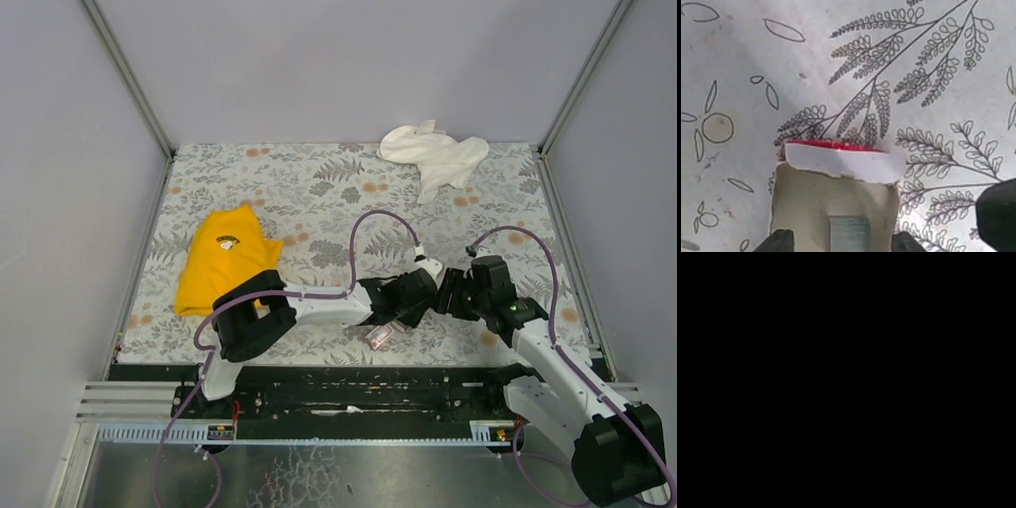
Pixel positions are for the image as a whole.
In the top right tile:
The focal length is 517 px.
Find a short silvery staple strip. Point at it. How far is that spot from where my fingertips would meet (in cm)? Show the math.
Where the fingertips would meet: pixel (839, 242), depth ≈ 14.9 cm
Short silvery staple strip: pixel (849, 235), depth ≈ 16.3 cm
Forward = object depth − fingertip depth = 16.3 − 14.9 = 1.4 cm
Right of the fingertips ≈ 0.3 cm
Down from the fingertips ≈ 0.0 cm
Total distance = √(forward² + right² + down²) = √(1.4² + 0.3² + 0.0²) = 1.4 cm
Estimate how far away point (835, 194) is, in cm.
16.0
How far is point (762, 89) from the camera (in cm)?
15.4
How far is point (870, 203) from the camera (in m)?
0.162
